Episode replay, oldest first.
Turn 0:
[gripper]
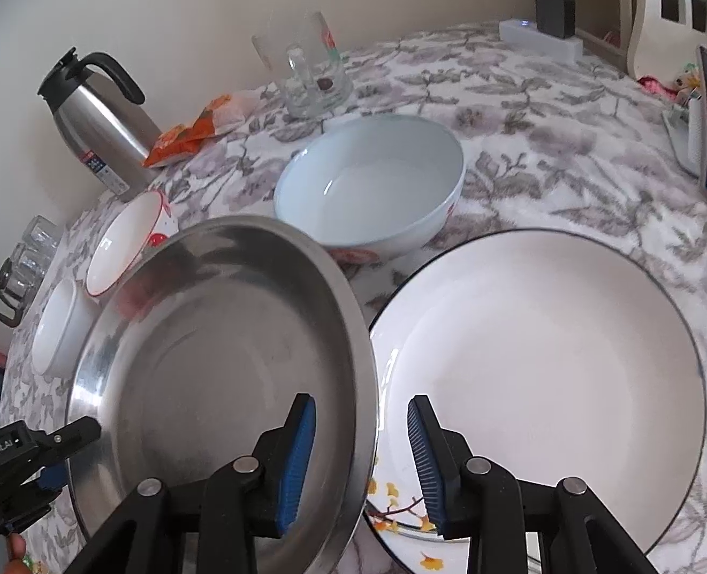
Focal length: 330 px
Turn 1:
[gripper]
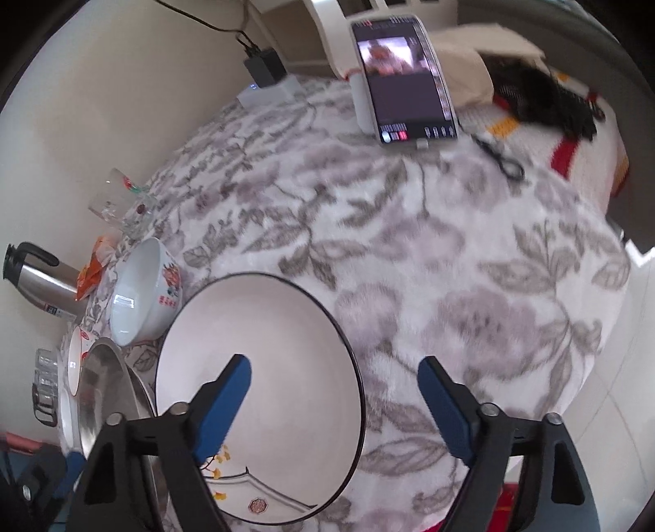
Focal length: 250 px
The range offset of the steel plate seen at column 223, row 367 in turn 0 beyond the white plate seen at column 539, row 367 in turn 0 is 2.9 centimeters.
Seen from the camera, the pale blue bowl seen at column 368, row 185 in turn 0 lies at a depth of 21.4 centimeters.
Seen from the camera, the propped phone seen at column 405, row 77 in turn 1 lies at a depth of 16.3 centimeters.
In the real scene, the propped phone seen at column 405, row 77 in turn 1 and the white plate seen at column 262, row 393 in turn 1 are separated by 29.4 centimeters, point to point.
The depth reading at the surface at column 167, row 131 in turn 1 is 39.7 centimeters.
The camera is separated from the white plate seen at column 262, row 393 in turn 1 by 16.8 centimeters.
